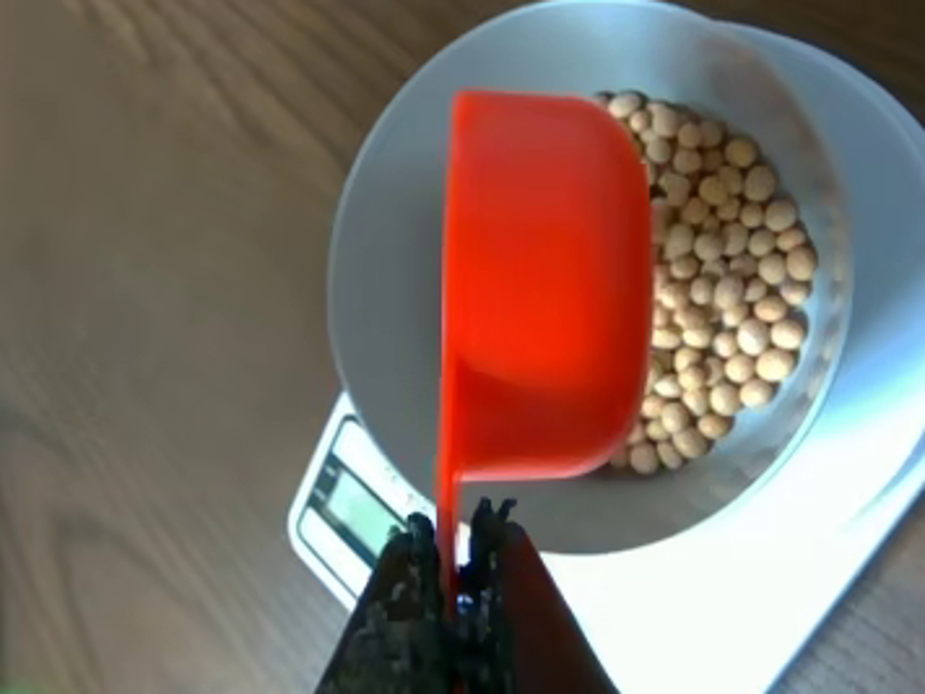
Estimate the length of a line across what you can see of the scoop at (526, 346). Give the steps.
True size: about 2.6 cm
Edge pixels: (442, 344), (644, 351)
Apparent size = sqrt((644 - 442)^2 + (351 - 344)^2) = 202 px
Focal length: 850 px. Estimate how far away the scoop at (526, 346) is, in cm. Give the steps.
Distance from the camera = focal length * true size / apparent size = 850 * 2.6 / 202 = 10.9 cm
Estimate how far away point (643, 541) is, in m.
0.17
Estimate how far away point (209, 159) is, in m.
0.36
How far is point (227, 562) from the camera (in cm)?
34.3
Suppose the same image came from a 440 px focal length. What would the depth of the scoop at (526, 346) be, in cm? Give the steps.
Distance from the camera = focal length * true size / apparent size = 440 * 2.6 / 202 = 5.7 cm
